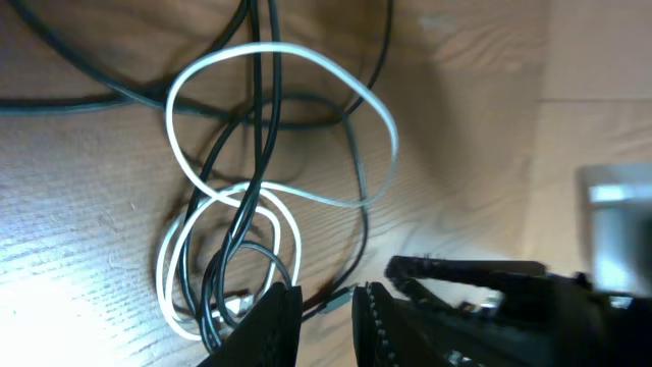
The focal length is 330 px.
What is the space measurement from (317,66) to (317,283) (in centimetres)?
17.7

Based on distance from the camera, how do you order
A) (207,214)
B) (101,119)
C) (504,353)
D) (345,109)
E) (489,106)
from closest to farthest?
1. (504,353)
2. (101,119)
3. (207,214)
4. (345,109)
5. (489,106)

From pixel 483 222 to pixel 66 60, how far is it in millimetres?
595

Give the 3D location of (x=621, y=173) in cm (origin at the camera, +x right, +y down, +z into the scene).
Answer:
(10.3, -0.4, 11.5)

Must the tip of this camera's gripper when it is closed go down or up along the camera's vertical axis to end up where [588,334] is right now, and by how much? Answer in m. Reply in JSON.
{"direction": "down", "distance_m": 0.025}

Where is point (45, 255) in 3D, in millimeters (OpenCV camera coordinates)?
(-127, 32, 147)

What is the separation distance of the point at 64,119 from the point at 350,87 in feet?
0.633

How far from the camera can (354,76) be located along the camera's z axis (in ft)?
0.896

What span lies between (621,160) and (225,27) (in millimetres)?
800

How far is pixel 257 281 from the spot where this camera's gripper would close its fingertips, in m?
0.155

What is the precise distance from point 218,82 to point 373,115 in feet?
0.499

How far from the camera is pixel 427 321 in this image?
139 mm

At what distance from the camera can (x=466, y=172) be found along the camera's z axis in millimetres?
483

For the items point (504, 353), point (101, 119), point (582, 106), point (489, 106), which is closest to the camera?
point (504, 353)

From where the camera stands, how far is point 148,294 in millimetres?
183

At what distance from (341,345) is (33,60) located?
31.5 cm

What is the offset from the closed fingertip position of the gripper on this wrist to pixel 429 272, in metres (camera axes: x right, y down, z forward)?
(0.056, 0.014, 0.085)

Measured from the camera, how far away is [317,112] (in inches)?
9.90

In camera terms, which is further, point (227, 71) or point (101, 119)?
point (227, 71)

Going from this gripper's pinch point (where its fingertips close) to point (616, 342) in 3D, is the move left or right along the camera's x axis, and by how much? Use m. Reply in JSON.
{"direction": "right", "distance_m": 0.114}

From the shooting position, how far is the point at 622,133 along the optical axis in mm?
646

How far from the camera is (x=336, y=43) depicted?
25.3 cm

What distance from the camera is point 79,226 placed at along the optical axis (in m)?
0.154

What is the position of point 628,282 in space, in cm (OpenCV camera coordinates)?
(9.9, 3.3, 10.8)

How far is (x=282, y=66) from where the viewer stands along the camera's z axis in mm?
222

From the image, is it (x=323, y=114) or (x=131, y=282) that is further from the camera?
(x=323, y=114)

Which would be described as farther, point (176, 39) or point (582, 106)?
point (582, 106)
